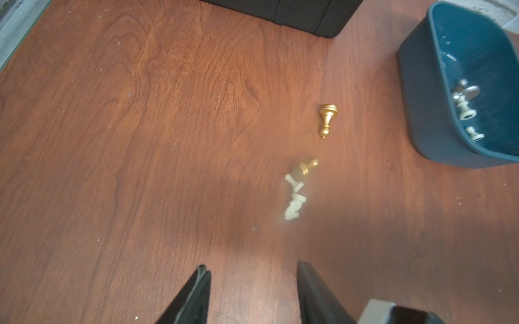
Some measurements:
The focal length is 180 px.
[request] quick check: the gold pawn at (328, 111) left or right of the tool tip
1: left 2: right
[reply] 2: right
[request] Moving forward 40 cm along where it's aimed, does the hand stay short of the gold pawn at (328, 111)?
1: No 2: Yes
[reply] 1: No
